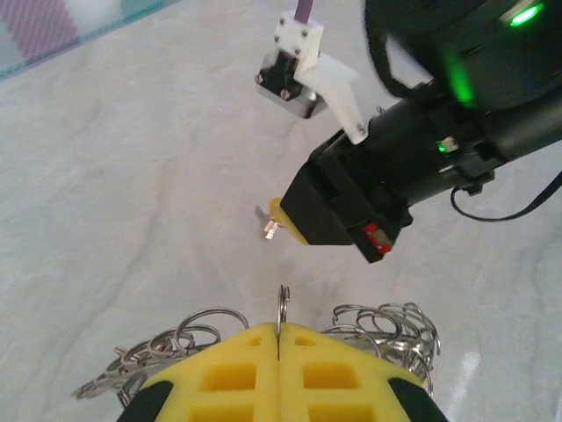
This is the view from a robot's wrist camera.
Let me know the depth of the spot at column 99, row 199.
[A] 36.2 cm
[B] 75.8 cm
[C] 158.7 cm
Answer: A
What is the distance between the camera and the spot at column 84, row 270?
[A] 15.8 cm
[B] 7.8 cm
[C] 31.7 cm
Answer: C
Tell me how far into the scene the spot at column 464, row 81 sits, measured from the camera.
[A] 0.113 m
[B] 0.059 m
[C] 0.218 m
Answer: A
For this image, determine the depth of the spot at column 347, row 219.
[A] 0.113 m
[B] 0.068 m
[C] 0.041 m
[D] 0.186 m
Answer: D
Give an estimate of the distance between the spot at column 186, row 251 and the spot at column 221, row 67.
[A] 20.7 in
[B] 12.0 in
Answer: B
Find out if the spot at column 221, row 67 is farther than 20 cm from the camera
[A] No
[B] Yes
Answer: B
